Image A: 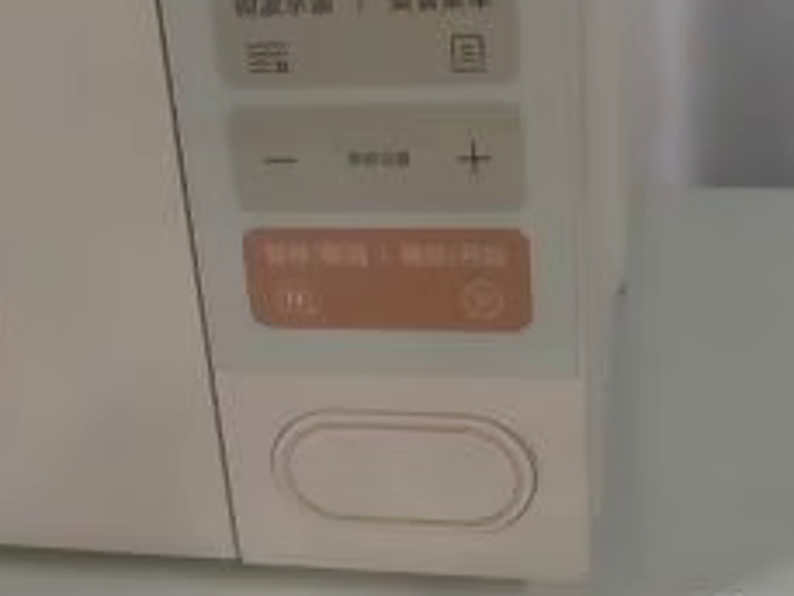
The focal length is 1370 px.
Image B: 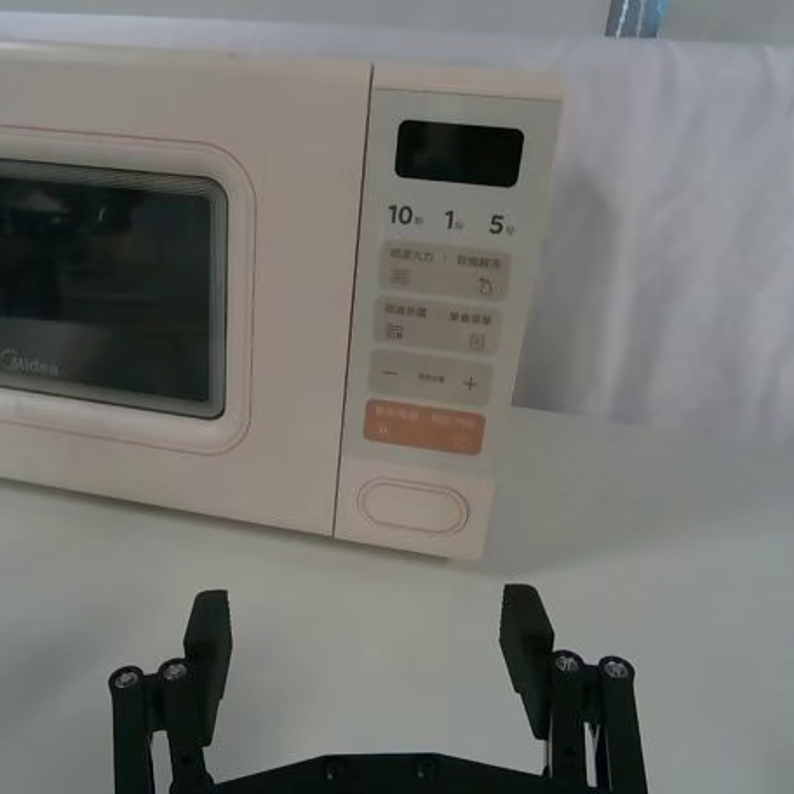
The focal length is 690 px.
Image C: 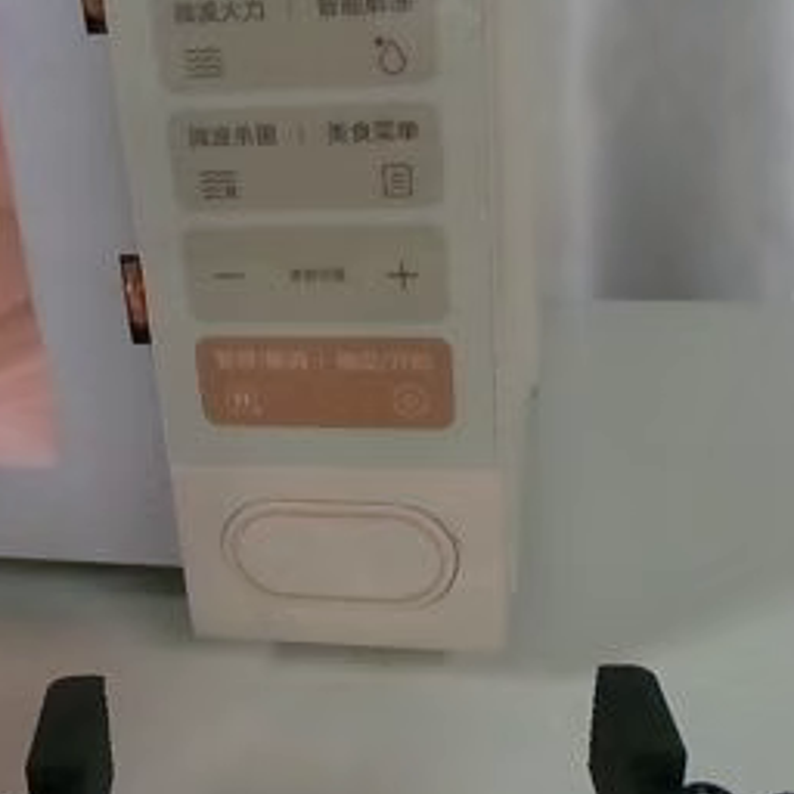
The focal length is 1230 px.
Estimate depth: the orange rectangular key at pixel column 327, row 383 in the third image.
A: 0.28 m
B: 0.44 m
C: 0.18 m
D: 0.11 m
A

